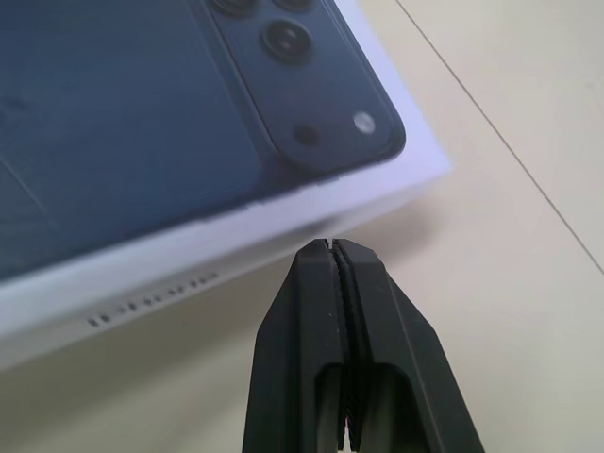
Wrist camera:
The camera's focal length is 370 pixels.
> Is the distance from the camera to the spot at (276, 209) greater than the distance to the spot at (361, 35)? (Y/N)
N
> What's the range from the camera to the spot at (351, 180)? No need to be exact.
10 cm
> How far away from the viewer does the spot at (127, 228) sit? No need to be exact.
8 cm
> Pick the farther one: the spot at (352, 32) or the spot at (495, 143).
the spot at (495, 143)
